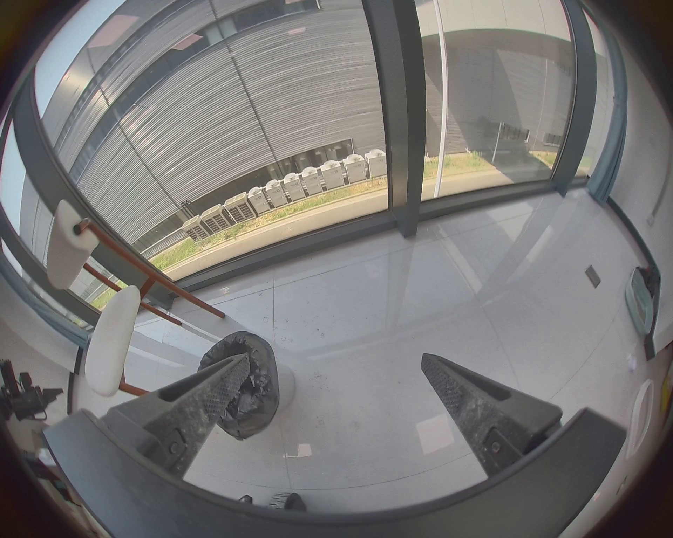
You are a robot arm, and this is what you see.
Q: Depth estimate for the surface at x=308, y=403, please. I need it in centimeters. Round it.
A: It's about 52 centimeters away.
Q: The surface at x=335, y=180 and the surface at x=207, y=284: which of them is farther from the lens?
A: the surface at x=207, y=284
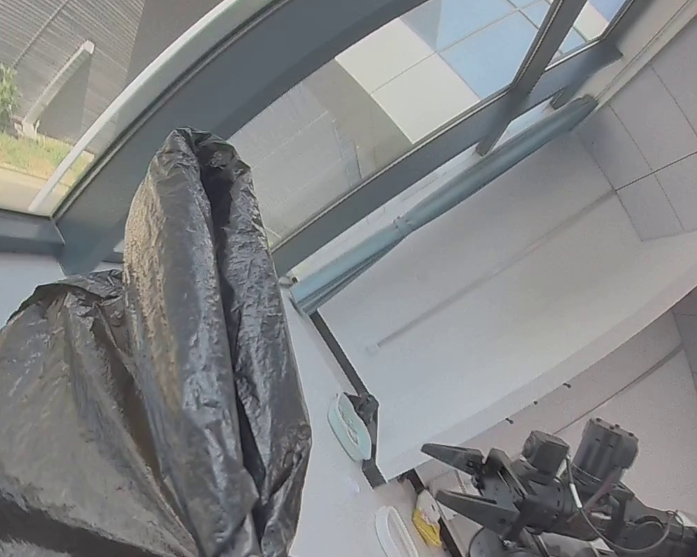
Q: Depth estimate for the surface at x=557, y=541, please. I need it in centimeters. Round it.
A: It's about 31 centimeters away.
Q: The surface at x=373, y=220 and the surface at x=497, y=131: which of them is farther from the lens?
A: the surface at x=373, y=220
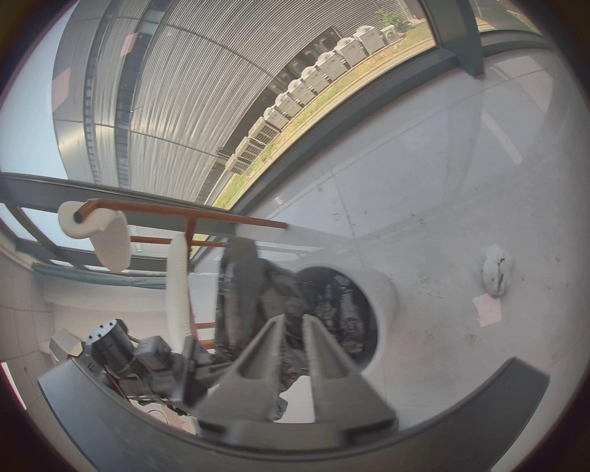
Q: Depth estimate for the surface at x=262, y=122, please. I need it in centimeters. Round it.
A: It's about 58 centimeters away.
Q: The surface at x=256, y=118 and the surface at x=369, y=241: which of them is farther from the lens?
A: the surface at x=256, y=118
